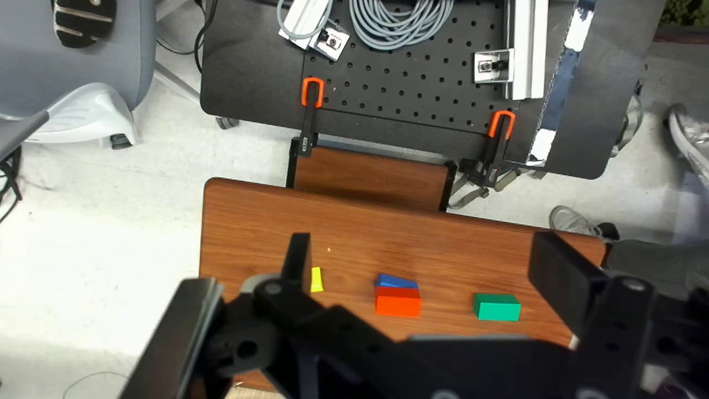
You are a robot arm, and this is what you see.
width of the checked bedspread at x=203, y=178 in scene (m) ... Not in view.
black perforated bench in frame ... Yes.
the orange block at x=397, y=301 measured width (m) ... 0.040
